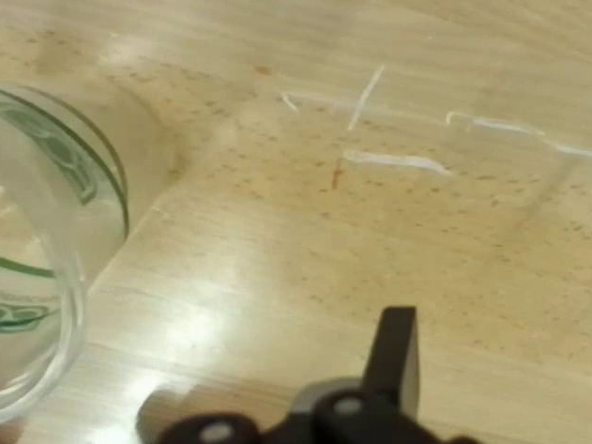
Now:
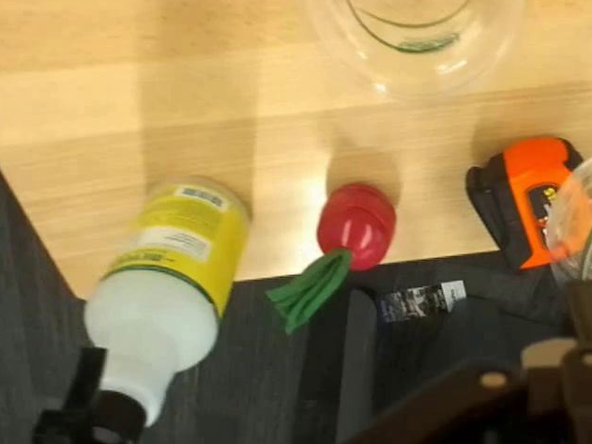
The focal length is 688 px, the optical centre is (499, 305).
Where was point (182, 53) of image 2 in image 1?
out of view
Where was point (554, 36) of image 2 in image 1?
[279, 319]
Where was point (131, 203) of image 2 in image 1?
out of view
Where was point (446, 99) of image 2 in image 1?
[104, 343]
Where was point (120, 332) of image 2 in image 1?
out of view
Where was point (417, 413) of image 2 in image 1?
on the gripper
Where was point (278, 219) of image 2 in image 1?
out of view
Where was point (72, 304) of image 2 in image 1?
out of view
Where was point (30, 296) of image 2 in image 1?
out of view
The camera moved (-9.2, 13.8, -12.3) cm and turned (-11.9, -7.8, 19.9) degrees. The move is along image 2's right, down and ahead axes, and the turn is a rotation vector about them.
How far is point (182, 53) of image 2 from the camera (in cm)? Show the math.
Same point in image 1: out of view, so can't triangulate
Depth ≈ 41.5 cm
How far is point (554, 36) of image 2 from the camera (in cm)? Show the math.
Same point in image 1: (279, 319)
Lens distortion: small
Corrected for the turn = (279, 319) rotated by (11.9, 7.8, -19.9) degrees = (369, 236)
Disparity in y = 236 - 36 = 200 px
Pixels from centre = 236 - 305 = -69 px
Depth = (focal length × move down - pixels from centre × move ahead) / disparity = (688 × 13.8 - (-69) × (-12.3)) / 200 = (9494.4 - 848.7) / 200 = 8645.7 / 200 = 43.2 cm
